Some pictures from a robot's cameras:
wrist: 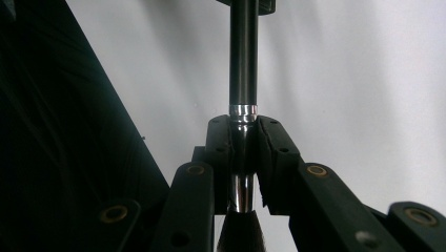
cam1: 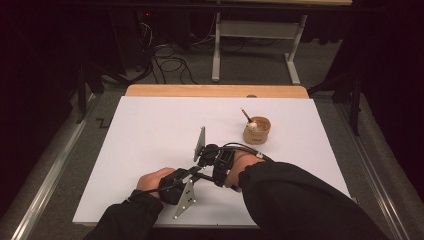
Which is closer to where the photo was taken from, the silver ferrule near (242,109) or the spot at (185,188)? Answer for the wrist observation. the spot at (185,188)
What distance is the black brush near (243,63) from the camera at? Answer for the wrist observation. 84 millimetres
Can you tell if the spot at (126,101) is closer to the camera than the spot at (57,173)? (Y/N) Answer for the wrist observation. Y
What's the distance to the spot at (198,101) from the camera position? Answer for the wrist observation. 187 millimetres
